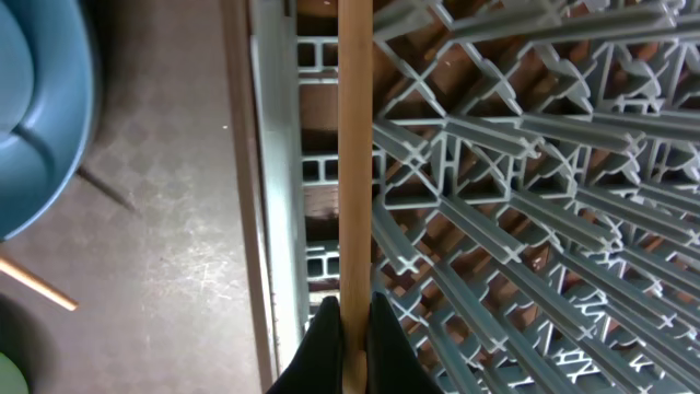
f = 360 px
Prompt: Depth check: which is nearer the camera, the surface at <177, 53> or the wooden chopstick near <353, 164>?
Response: The wooden chopstick near <353, 164>.

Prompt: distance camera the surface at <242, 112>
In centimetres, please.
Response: 21.3 cm.

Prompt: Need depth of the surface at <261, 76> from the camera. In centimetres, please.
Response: 12.0 cm.

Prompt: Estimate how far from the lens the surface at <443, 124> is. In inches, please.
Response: 8.7 in.

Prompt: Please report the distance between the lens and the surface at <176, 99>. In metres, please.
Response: 0.206 m.

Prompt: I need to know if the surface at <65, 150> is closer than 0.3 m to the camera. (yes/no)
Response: Yes.

